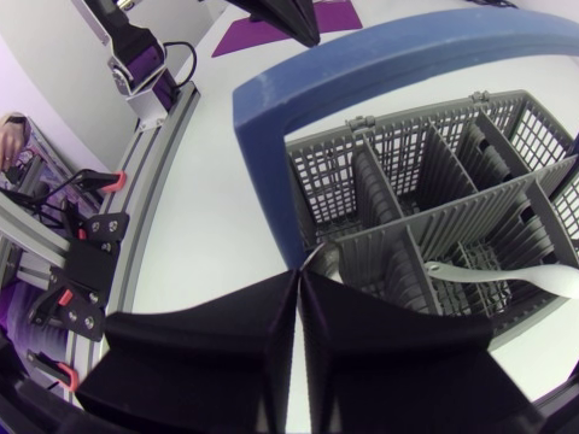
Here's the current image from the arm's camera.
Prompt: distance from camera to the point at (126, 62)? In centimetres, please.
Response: 28

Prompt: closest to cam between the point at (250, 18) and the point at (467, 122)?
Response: point at (467, 122)

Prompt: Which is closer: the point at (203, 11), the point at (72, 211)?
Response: point at (72, 211)

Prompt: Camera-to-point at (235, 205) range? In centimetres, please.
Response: 31

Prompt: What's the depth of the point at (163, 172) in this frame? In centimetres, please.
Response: 36

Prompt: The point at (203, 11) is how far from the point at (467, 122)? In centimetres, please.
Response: 284

